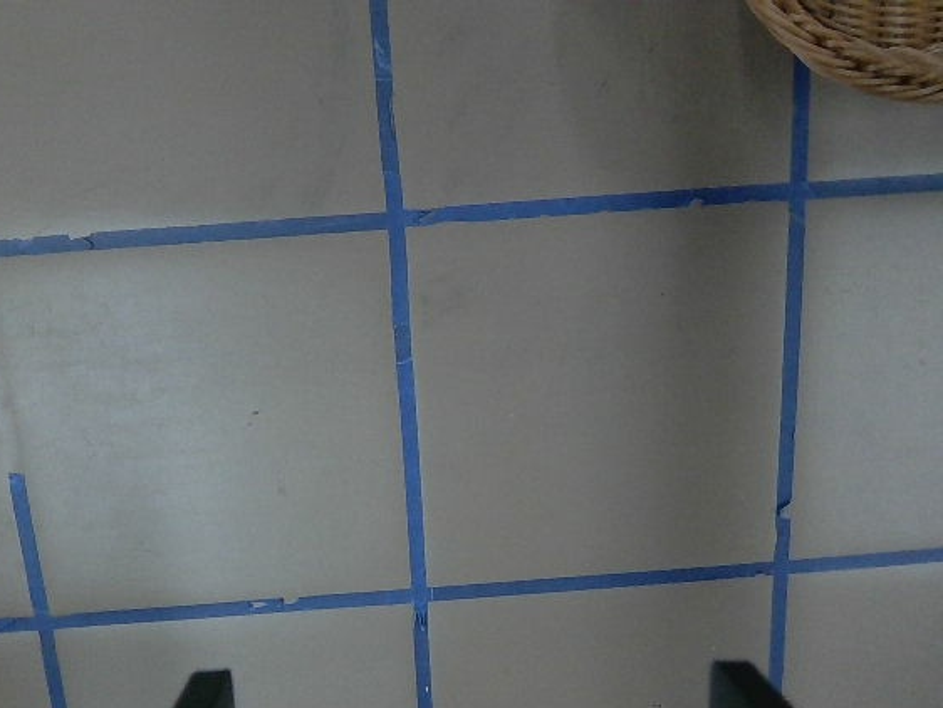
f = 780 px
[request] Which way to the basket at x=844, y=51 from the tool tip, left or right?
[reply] right
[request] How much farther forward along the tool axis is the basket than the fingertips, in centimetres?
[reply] 23.2
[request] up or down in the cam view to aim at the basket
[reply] up
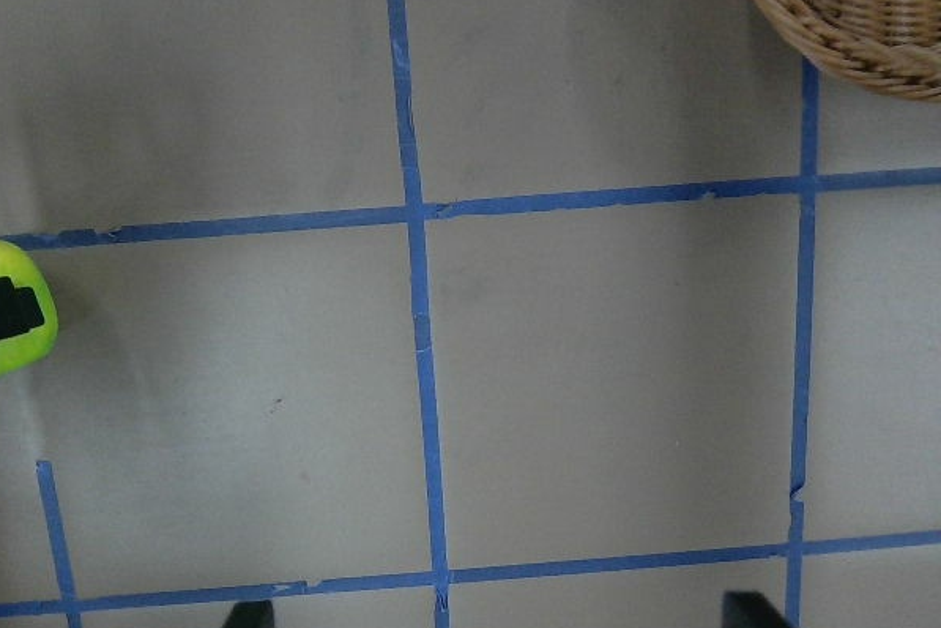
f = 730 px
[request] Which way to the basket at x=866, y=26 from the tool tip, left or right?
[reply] right
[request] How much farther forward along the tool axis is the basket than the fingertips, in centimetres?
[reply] 27.9
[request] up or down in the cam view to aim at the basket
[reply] up
